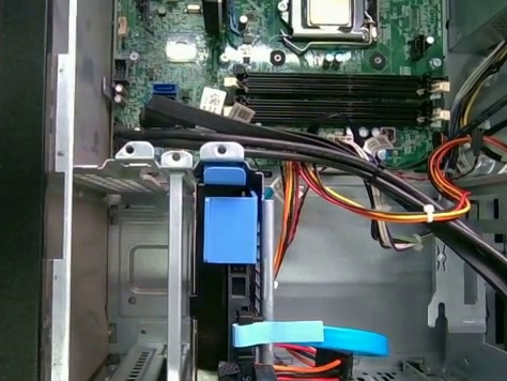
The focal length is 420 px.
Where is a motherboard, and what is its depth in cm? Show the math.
Location: (319, 41)
Opposite edges: (113, 57), (443, 57)
Apparent size = 443 - 113 = 330 px
Physical size ≈ 24.5 cm
Distance = focal length · physical size / apparent size = 420 · 24.5 / 330 = 31.2 cm
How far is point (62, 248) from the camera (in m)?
0.156
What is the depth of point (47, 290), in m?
0.150
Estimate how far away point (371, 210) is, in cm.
23.4
